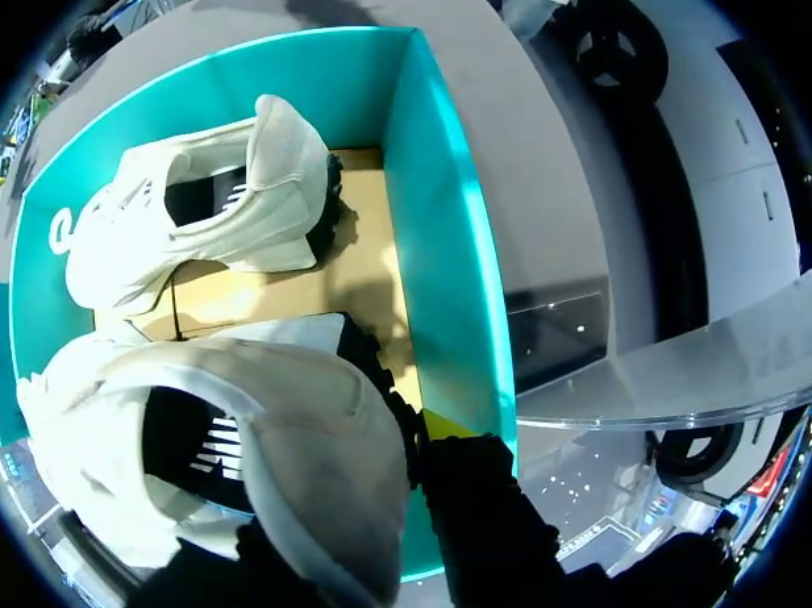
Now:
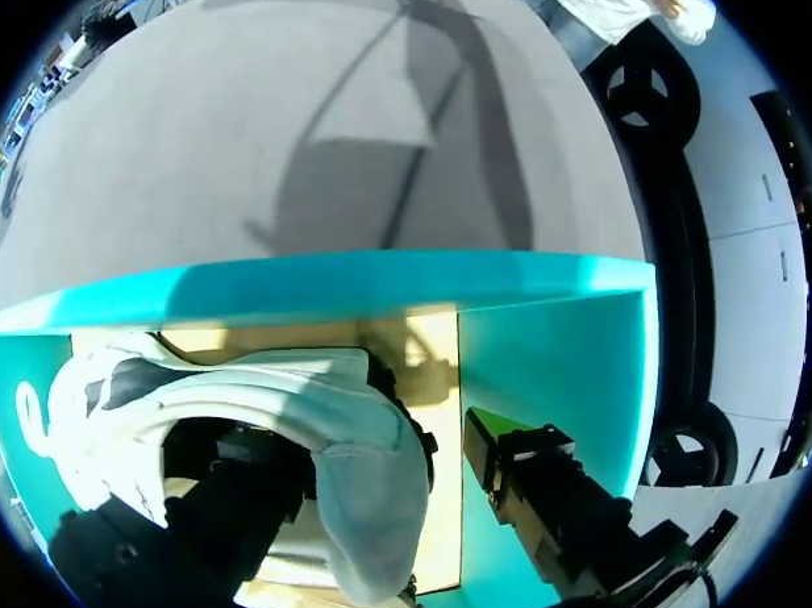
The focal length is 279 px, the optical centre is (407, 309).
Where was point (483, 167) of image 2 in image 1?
hidden
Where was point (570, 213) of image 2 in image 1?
[480, 100]
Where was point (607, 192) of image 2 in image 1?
[522, 92]
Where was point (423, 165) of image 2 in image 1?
hidden
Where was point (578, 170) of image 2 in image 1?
[490, 77]
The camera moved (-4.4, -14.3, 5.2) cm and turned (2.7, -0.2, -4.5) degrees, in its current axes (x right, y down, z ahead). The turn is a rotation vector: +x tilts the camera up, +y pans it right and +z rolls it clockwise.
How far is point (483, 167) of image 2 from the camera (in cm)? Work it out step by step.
Same point in image 1: hidden, so can't triangulate
Depth by eye ~ 19.9 cm
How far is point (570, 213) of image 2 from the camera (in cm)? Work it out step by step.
Same point in image 1: (480, 100)
Lens distortion: too large to triangulate
Depth by eye ~ 21.7 cm
